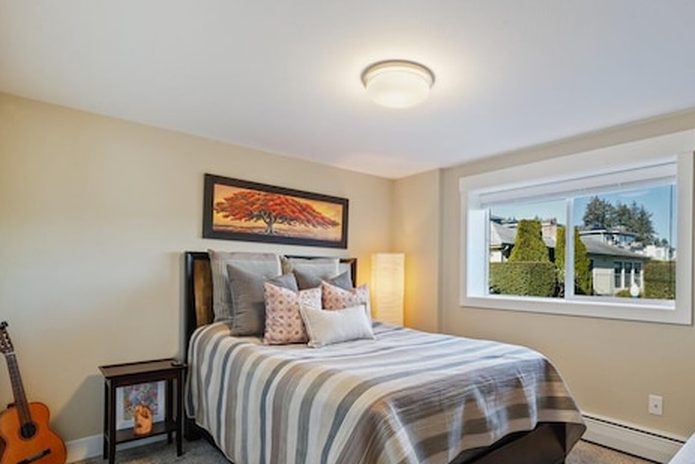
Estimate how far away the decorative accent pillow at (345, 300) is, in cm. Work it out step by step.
Edges: (321, 295), (369, 300)
Real span ≈ 34.9 cm
Span in pixels = sqrt((369 - 321)^2 + (300 - 295)^2) = 48 px
Focal length ≈ 410 px
Distance from the camera = focal length * real span / span in pixels = 410 * 34.9 / 48 = 298.1 cm
